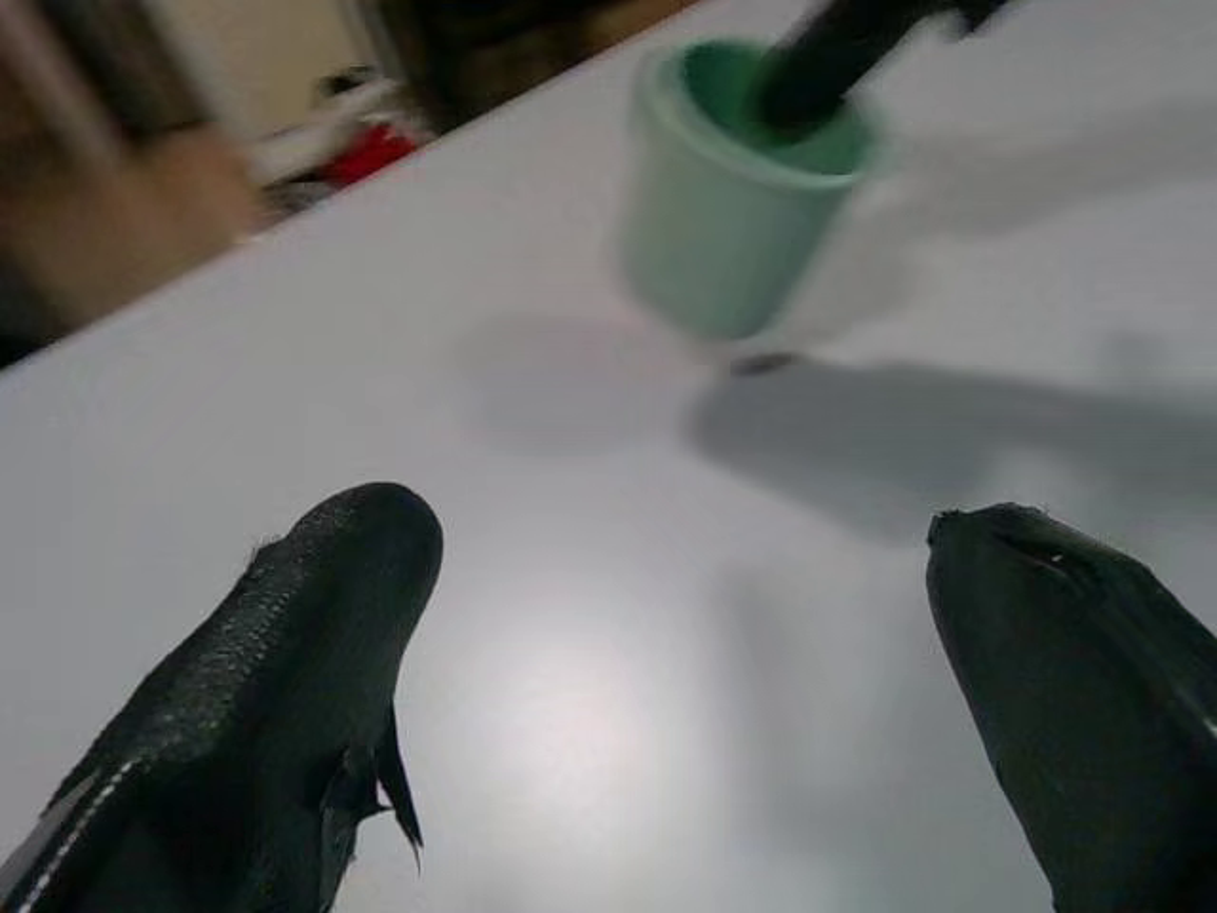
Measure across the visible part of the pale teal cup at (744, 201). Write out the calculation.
Real size ≈ 7.0 cm
Edge pixels: (638, 136), (820, 247)
Size in pixels = √((820 − 638)² + (247 − 136)²) = 213 px
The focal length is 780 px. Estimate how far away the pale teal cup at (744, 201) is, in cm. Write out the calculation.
Depth = focal length × real size / size in pixels = 780 × 7.0 / 213 = 25.6 cm
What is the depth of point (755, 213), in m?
0.242
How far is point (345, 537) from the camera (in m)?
0.080
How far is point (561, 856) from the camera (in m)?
0.216
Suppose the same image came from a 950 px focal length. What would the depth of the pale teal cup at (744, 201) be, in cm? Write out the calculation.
Depth = focal length × real size / size in pixels = 950 × 7.0 / 213 = 31.2 cm
